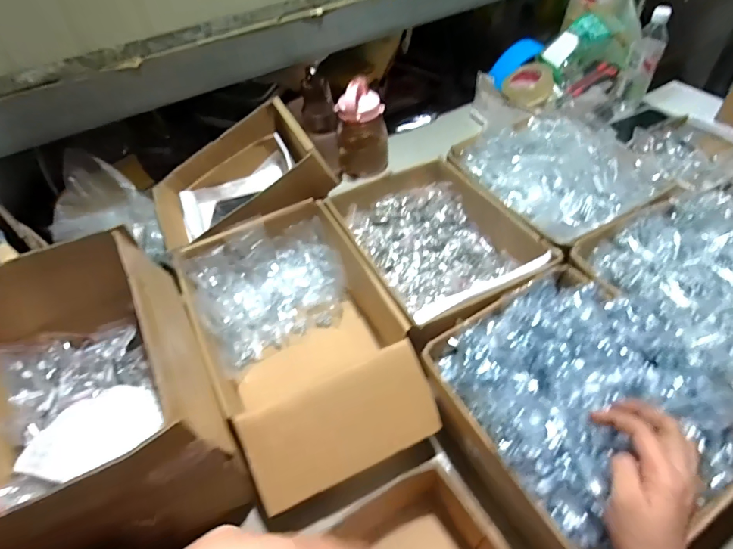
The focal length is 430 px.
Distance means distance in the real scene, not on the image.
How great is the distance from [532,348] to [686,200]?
0.385 m

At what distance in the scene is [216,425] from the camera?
1.579ft

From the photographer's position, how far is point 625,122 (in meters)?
1.068

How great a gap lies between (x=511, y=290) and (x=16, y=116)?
83.4cm

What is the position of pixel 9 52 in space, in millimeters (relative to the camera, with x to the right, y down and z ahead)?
(-514, -320, 620)

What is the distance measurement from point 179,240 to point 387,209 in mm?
374

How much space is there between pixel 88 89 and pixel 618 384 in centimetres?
91.5

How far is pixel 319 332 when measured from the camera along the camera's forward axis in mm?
702

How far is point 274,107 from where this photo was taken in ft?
2.689

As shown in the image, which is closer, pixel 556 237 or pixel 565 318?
pixel 565 318

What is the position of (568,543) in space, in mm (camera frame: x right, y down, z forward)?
(188, 251, 401)

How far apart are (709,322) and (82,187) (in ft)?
3.148

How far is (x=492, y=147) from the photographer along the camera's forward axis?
81.3 centimetres

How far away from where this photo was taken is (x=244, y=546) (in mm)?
293

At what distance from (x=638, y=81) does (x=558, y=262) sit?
70.4 cm

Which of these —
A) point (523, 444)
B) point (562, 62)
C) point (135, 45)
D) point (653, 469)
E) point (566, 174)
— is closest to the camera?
point (653, 469)

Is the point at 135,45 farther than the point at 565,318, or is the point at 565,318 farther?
the point at 135,45

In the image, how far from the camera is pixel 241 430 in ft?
1.614

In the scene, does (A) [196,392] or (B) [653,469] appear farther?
(A) [196,392]

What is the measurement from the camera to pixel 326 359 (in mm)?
677

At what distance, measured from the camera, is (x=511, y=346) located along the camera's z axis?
0.528m

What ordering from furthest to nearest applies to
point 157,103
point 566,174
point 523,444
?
point 157,103, point 566,174, point 523,444

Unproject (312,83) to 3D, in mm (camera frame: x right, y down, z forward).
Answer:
(-101, -357, 803)
